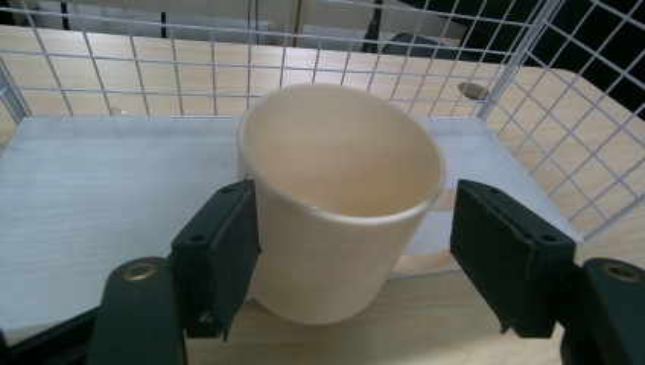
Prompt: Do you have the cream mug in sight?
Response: yes

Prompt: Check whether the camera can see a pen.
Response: no

